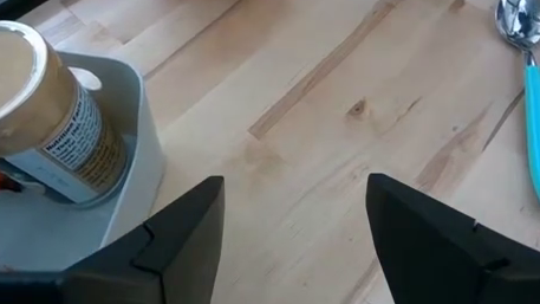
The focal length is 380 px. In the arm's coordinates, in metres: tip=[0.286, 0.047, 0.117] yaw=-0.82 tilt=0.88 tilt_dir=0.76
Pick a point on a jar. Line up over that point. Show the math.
Jar: pixel (11, 109)
Where the gripper would land: (284, 270)
Offset right in the picture ≈ -0.110 m
Offset up in the picture ≈ 0.041 m
Picture right, in the arm's axes = (cos(yaw), sin(yaw)) = (cos(-0.82), sin(-0.82)) = (0.682, -0.731)
Picture up, in the arm's axes = (-sin(yaw), cos(yaw)) = (0.731, 0.682)
Move = offset right × picture right + offset up × picture up = -0.110 × (0.682, -0.731) + 0.041 × (0.731, 0.682) = (-0.045, 0.108) m
New position = tip + move = (0.286, 0.047) + (-0.045, 0.108) = (0.241, 0.155) m
Distance to move = √((-0.045)² + 0.108²) = 0.117 m
Lined up before the move (within 0.02 m)? 0.117 ≥ 0.02, so no
